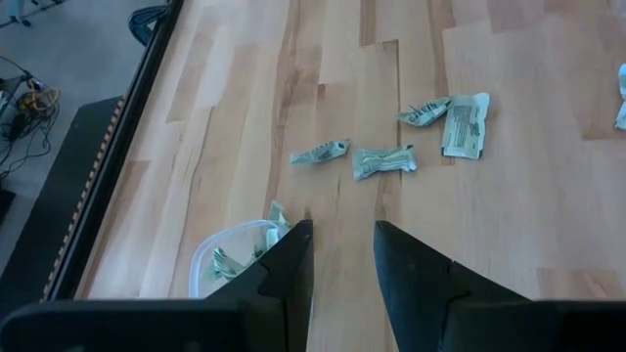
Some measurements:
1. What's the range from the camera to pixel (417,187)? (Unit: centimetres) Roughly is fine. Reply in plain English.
Along the camera's viewing axis, pixel (417,187) is 26 centimeters out.
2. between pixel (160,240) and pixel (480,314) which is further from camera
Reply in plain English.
Of pixel (160,240) and pixel (480,314), the camera is farther from pixel (160,240).
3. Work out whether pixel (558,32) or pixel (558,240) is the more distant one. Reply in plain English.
For pixel (558,32) versus pixel (558,240), the deeper object is pixel (558,32).
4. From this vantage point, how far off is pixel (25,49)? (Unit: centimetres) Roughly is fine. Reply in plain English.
In camera coordinates, pixel (25,49) has a depth of 299 centimeters.
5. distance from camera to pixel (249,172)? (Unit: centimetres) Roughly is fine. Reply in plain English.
From where the picture was taken, pixel (249,172) is about 33 centimeters away.
